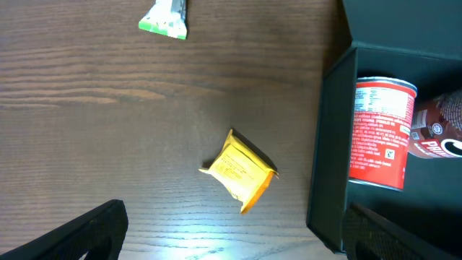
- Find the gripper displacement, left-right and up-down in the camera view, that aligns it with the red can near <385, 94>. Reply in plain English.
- I'd say 14 centimetres right and 1 centimetre up.
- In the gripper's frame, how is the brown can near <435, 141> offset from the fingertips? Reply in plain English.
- Shift 20 centimetres right, 4 centimetres down and 12 centimetres forward.
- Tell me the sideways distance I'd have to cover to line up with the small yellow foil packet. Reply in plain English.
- About 1 centimetre right.
